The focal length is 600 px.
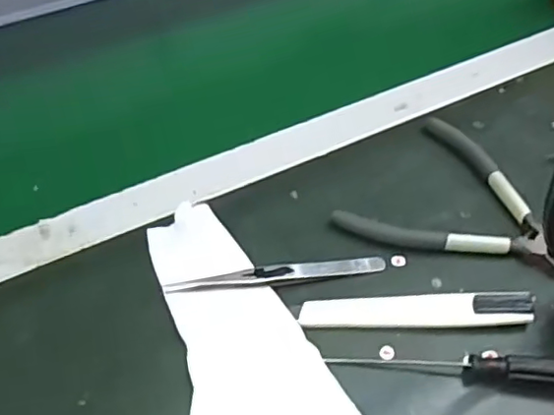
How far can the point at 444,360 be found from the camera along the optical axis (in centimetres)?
32.4

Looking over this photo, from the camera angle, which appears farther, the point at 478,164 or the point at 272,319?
the point at 478,164

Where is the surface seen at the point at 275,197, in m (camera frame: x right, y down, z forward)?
(-0.001, -0.007, 0.399)

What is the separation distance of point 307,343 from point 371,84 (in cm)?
77.0

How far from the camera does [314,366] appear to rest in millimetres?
314

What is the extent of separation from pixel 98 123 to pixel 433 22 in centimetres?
56.4

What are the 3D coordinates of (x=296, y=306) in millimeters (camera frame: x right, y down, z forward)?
(11, 55, 336)

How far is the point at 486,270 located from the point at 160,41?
73.9 cm

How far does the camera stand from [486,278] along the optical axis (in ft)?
1.176

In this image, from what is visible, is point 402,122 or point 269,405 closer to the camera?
point 269,405

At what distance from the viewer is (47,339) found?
33.1 centimetres

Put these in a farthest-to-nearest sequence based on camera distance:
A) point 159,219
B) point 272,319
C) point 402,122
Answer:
1. point 402,122
2. point 159,219
3. point 272,319

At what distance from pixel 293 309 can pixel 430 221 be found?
0.115 meters

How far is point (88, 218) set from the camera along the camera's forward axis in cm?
38.7

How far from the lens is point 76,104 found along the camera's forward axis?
2.970ft

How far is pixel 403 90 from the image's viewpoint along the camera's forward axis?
48.9 centimetres

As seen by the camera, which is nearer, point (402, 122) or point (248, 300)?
point (248, 300)

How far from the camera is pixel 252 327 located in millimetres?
326

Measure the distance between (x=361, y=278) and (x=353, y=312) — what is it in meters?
0.027

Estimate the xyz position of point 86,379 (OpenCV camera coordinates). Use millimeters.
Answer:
(-102, 92, 315)

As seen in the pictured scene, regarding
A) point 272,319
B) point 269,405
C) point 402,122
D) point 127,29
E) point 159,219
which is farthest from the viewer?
point 127,29

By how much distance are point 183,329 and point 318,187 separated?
140 millimetres

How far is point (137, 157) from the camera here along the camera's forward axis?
969 mm
